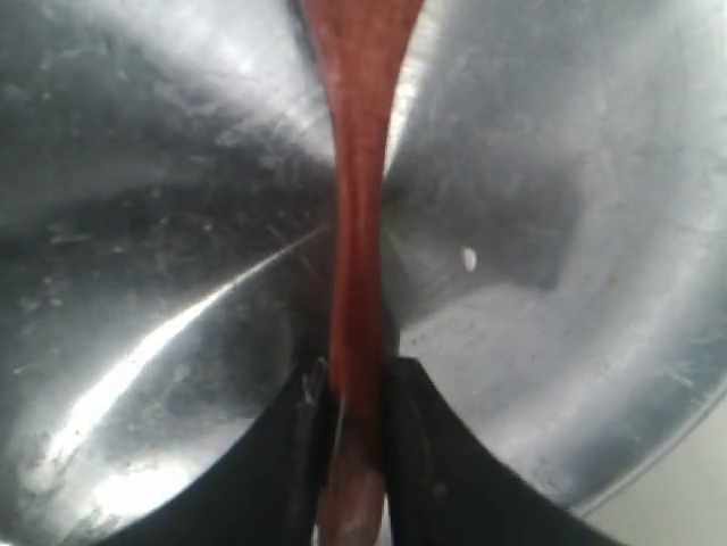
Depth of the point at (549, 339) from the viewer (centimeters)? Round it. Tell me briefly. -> The point at (549, 339) is at a depth of 13 cm.
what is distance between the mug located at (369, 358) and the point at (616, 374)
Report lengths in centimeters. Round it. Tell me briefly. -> I don't see a mug.
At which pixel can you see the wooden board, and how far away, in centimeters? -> I can't find the wooden board in this picture.
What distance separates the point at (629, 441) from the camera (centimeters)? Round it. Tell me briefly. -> The distance from the camera to the point at (629, 441) is 14 cm.
